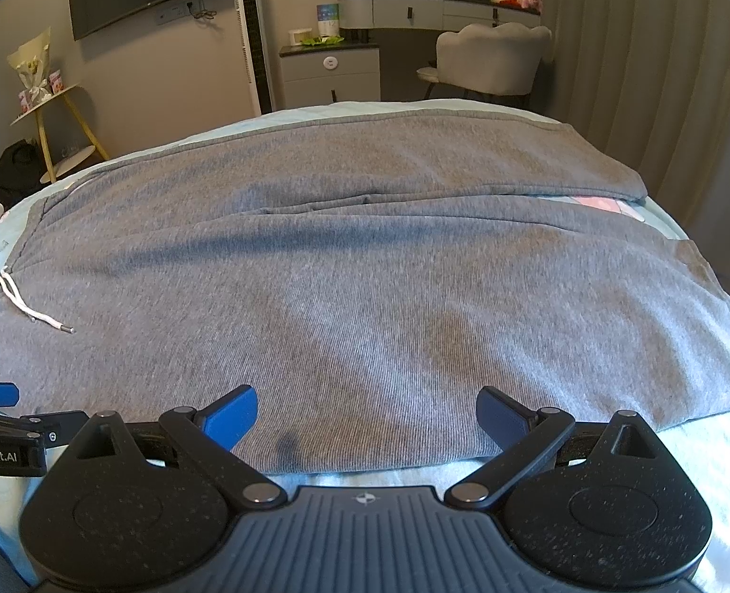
**From where this photo was taken, how far away is the spot at pixel (533,164)? No need to be exact.**
38 cm

**Which sits further from the lens, the spot at pixel (554,130) or the grey cabinet near (330,75)?**
The grey cabinet near (330,75)

**Between the grey chair near (491,61) and the spot at pixel (456,318), what's closest to the camera?**
The spot at pixel (456,318)

**Estimate the camera's range to the spot at pixel (425,68). No need to be exact.**
129 cm

**please estimate depth for the spot at pixel (162,385)
No need to be exact.**
21 cm

**which one closer to camera, the spot at pixel (579,172) or the spot at pixel (347,465)?**
The spot at pixel (347,465)

